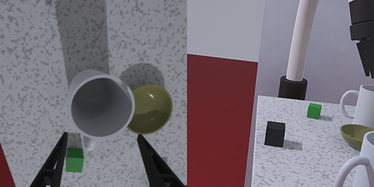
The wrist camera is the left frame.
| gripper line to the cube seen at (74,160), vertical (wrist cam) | 12 centimetres down |
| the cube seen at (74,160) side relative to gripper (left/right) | Left |
